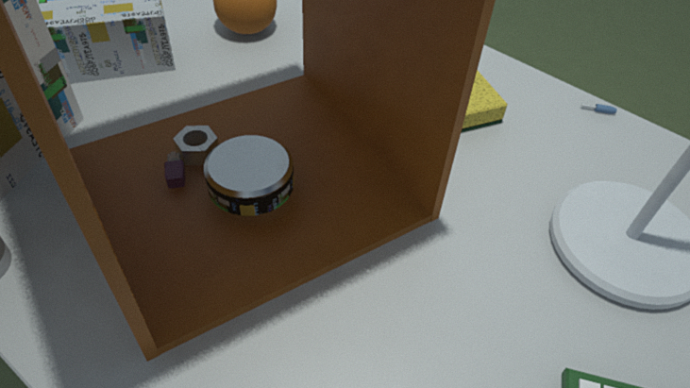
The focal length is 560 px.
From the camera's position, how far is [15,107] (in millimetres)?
544

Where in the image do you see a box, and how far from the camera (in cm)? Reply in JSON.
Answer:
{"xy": [109, 34], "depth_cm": 65.1}

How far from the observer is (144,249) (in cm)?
51.1

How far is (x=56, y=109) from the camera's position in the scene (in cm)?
59.6

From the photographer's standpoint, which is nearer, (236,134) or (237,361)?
(237,361)

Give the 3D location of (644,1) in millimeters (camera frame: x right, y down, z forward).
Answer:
(1373, -884, 2502)

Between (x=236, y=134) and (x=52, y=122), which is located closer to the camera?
(x=52, y=122)

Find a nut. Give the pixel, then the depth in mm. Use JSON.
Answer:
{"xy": [194, 139], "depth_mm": 599}

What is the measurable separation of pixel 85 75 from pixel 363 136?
34.4cm

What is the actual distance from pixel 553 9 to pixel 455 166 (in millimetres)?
2108

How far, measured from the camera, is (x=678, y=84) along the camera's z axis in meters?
2.08

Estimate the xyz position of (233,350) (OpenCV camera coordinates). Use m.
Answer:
(-0.091, 0.128, 0.459)

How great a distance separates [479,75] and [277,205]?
1.029 feet

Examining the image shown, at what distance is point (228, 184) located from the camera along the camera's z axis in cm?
52.1

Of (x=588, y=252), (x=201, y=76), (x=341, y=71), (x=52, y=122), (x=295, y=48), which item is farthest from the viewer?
(x=295, y=48)

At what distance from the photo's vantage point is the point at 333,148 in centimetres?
61.0

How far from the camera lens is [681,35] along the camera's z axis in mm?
2318

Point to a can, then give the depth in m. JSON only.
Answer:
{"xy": [249, 176], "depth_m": 0.529}

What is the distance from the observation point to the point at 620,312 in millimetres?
497

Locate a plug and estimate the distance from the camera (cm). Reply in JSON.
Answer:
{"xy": [175, 171], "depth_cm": 55.7}

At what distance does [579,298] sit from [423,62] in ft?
0.85
